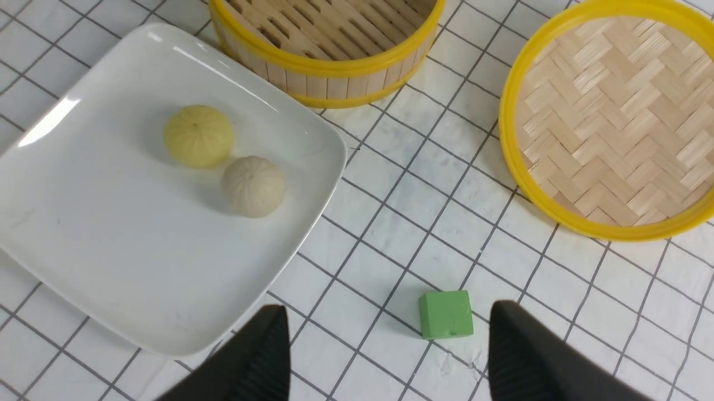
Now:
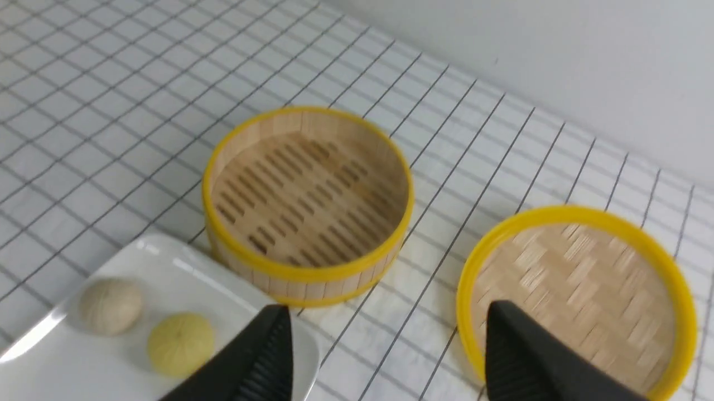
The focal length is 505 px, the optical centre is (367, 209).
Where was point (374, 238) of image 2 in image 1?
[400, 31]
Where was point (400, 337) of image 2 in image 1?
[430, 139]
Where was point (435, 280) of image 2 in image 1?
[469, 82]
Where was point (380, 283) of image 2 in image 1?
[408, 85]
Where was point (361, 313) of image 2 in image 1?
[388, 115]
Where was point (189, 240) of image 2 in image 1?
[195, 33]
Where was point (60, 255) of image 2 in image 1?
[57, 46]
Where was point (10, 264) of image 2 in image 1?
[6, 56]
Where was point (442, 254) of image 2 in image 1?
[478, 54]
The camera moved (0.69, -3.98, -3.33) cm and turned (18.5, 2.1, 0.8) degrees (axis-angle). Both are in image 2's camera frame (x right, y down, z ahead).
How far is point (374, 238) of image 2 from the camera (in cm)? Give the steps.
Match in image 1: (400, 31)
Lens distortion: small
With the camera's turn undone = (400, 31) rotated by (-18.5, -2.1, -0.8) degrees = (379, 201)
Parallax in y = 201 - 238 = -37 px
Pixels from centre = 201 - 209 = -8 px
Depth = (focal length * move down - pixels from centre * move ahead) / parallax = (505 * (-3.98) - (-8) * (-3.33)) / (-37) = (-2009.9 - 26.64) / (-37) = -2036.54 / (-37) = 55.0 cm
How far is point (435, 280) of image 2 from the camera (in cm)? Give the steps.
Match in image 1: (469, 82)
Lens distortion: small
With the camera's turn undone = (469, 82) rotated by (-18.5, -2.1, -0.8) degrees = (447, 247)
Parallax in y = 247 - 280 = -33 px
Pixels from centre = 247 - 209 = 38 px
Depth = (focal length * move down - pixels from centre * move ahead) / parallax = (505 * (-3.98) - 38 * (-3.33)) / (-33) = (-2009.9 - (-126.54)) / (-33) = -1883.36 / (-33) = 57.1 cm
